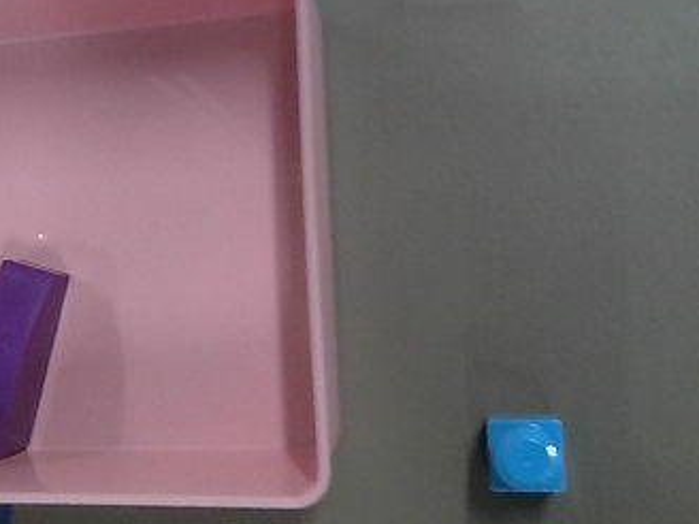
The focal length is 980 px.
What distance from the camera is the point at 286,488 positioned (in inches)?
16.11

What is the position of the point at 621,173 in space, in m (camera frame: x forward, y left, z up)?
(0.475, -0.125, 0.041)

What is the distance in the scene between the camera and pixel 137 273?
495 millimetres

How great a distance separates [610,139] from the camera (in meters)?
0.477

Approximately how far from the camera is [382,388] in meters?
0.478

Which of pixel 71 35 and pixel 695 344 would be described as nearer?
pixel 695 344

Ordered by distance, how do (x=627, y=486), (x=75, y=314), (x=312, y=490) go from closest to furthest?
(x=312, y=490) → (x=627, y=486) → (x=75, y=314)

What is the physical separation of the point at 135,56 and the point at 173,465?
210mm

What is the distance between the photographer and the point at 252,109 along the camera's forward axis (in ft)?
1.620

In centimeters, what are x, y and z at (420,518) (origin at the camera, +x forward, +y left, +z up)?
(47.1, -3.3, -12.2)

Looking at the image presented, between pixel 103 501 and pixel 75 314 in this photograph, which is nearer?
pixel 103 501

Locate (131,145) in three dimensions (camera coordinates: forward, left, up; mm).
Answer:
(501, 113, 60)

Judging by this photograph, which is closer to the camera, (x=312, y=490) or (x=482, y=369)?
(x=312, y=490)

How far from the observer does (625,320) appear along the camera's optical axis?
0.469 metres

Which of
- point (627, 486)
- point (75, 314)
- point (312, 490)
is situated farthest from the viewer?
point (75, 314)

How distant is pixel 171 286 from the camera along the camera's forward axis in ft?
1.614

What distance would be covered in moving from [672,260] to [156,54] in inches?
10.60

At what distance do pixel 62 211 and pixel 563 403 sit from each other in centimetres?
26.7

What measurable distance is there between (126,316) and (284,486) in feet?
0.443

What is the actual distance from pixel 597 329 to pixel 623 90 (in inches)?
4.41

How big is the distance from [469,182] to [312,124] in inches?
3.59

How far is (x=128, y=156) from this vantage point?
50.1 centimetres

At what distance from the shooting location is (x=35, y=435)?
495 mm
